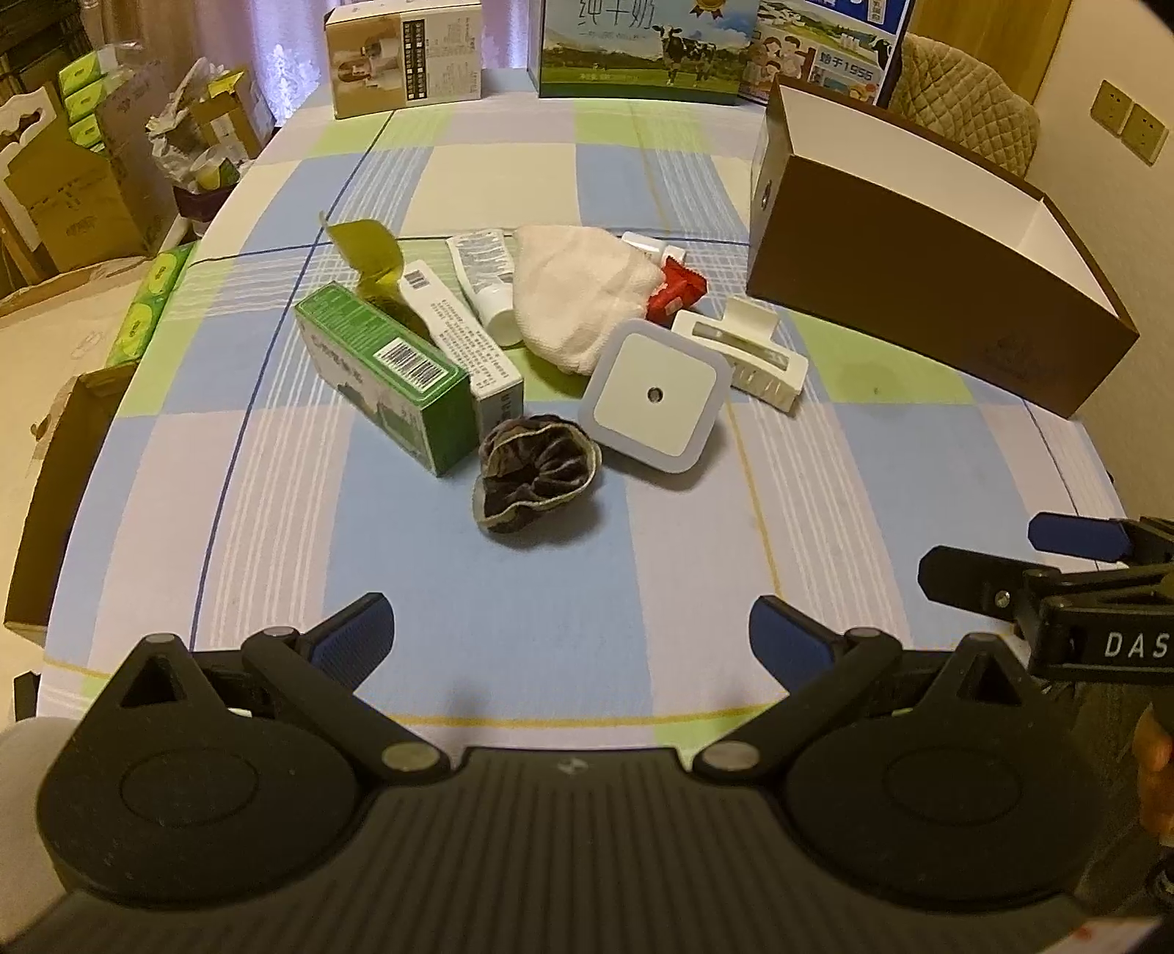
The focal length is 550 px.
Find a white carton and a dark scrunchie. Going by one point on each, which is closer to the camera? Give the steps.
White carton: pixel (461, 330), depth ≈ 28.7 cm
Dark scrunchie: pixel (531, 470), depth ≈ 25.1 cm
Depths: 25.1 < 28.7
Closer: dark scrunchie
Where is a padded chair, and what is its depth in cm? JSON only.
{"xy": [962, 96], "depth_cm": 59.0}
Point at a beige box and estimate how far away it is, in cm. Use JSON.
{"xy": [403, 58], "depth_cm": 48.1}
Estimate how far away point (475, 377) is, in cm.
26.9
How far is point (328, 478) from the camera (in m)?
0.277
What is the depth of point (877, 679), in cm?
7.5
